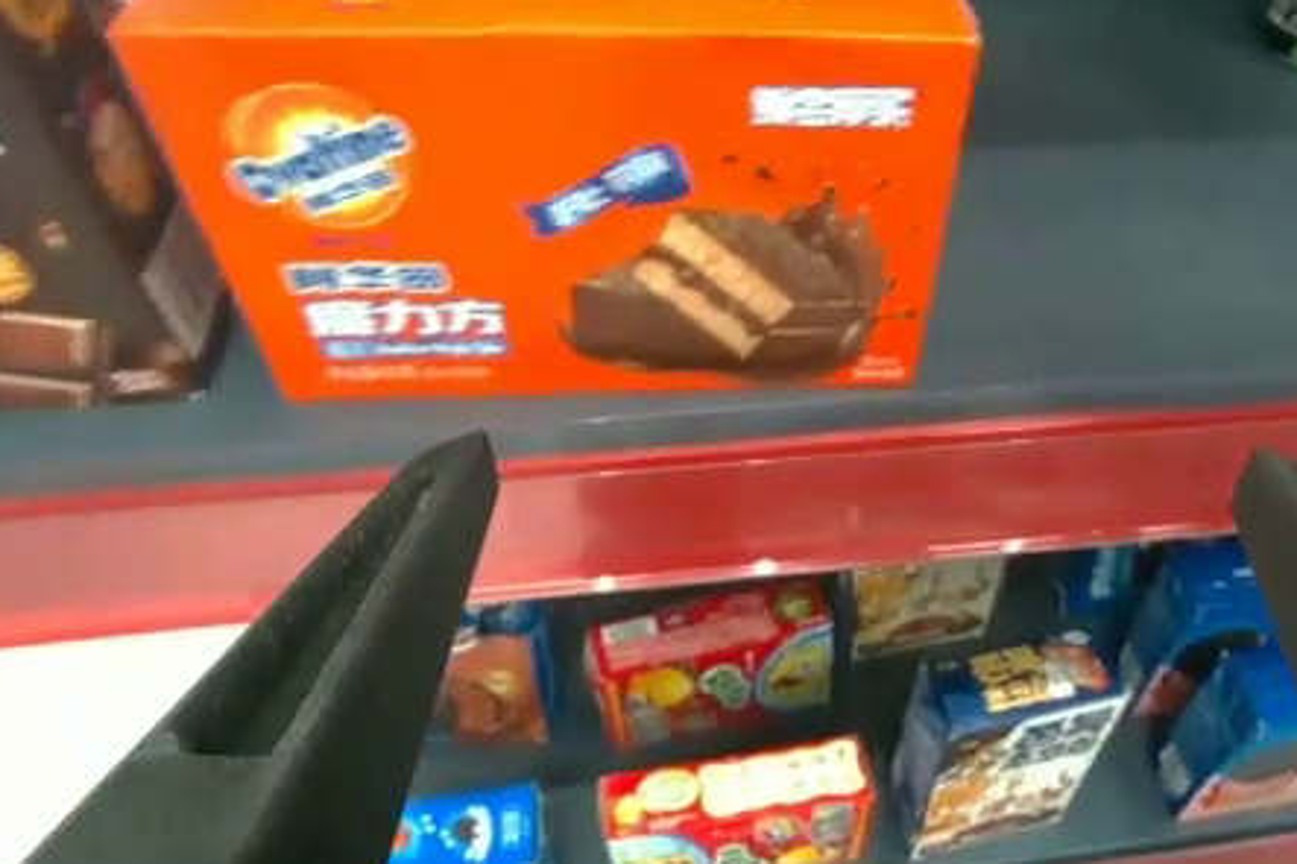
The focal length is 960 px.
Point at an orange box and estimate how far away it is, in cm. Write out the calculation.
Position in the image: (540, 183)
Endpoints: (188, 196), (950, 196)
Size in pixels = 950 - 188 = 762 px
Actual size ≈ 15.8 cm
Depth = focal length × actual size / size in pixels = 960 × 15.8 / 762 = 19.9 cm
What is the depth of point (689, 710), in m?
0.567
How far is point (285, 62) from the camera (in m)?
0.177
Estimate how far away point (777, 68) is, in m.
0.181
